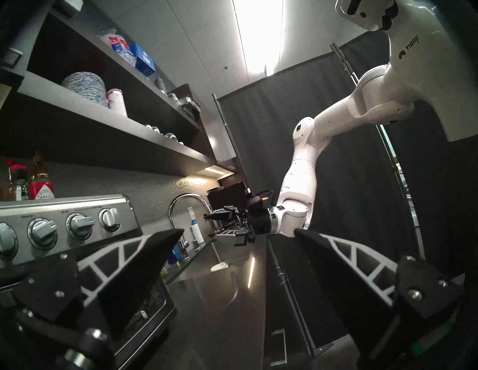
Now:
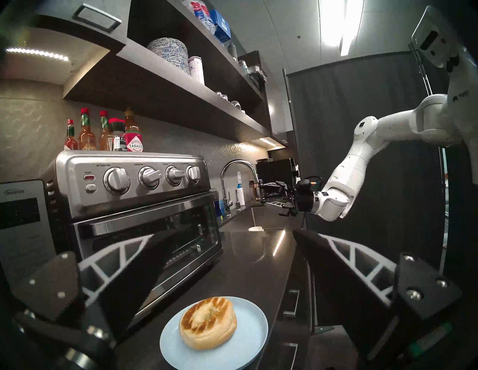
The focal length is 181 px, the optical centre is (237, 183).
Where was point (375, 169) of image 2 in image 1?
[322, 174]
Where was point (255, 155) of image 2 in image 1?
[205, 187]
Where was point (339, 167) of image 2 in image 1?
[287, 175]
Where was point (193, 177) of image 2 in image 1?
[109, 223]
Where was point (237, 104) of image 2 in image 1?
[173, 136]
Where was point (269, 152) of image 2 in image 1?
[219, 181]
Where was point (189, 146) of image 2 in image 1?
[124, 189]
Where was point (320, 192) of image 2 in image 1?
[276, 207]
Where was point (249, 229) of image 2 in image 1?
[212, 269]
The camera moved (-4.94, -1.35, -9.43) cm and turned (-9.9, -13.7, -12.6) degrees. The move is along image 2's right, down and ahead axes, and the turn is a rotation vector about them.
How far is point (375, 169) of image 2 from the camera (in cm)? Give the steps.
Match in image 1: (322, 174)
Lens distortion: too large to triangulate
Estimated depth ≈ 92.7 cm
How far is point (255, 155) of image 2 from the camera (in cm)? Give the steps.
Match in image 1: (205, 187)
Lens distortion: small
With the camera's turn undone = (205, 187) rotated by (9.9, 13.7, 12.6) degrees = (252, 153)
Parallax in x = 252 − 255 = -3 px, too small to triangulate
Estimated depth ≈ 230.7 cm
